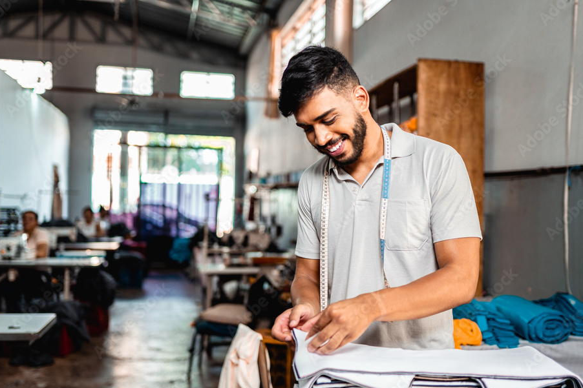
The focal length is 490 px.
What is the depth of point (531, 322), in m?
2.420
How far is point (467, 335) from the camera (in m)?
2.492
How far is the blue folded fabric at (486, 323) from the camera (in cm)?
257.4
